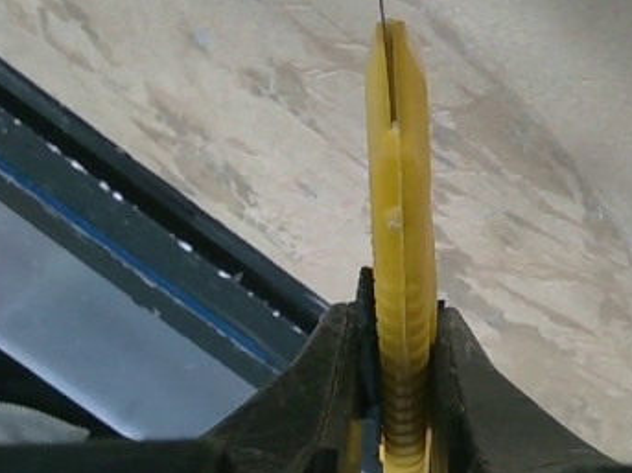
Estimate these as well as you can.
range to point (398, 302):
11 cm
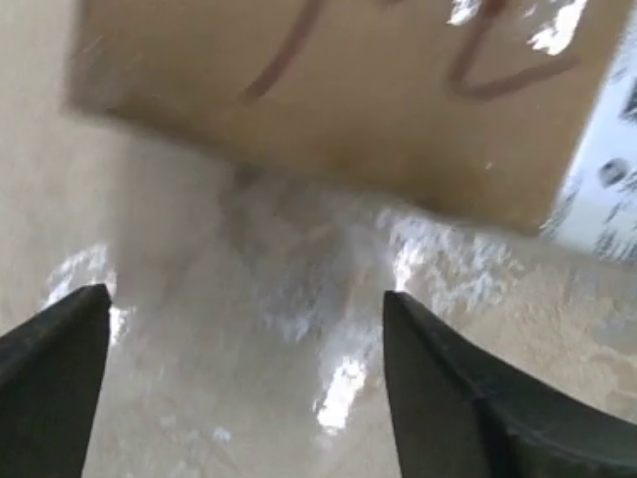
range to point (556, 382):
19 cm
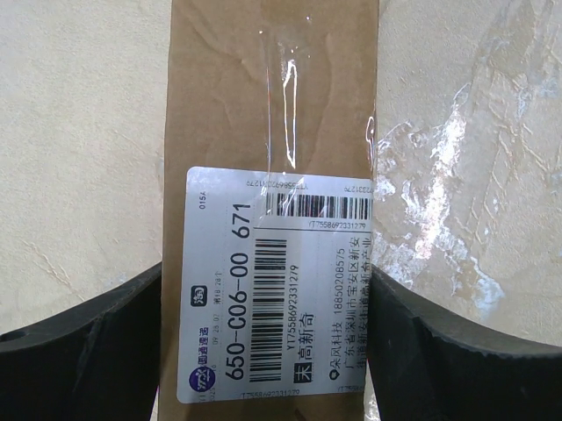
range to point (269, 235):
11 cm
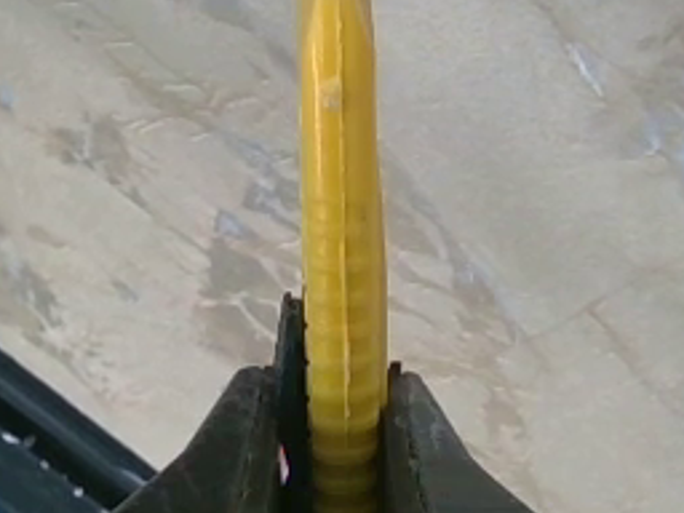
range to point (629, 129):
22 cm
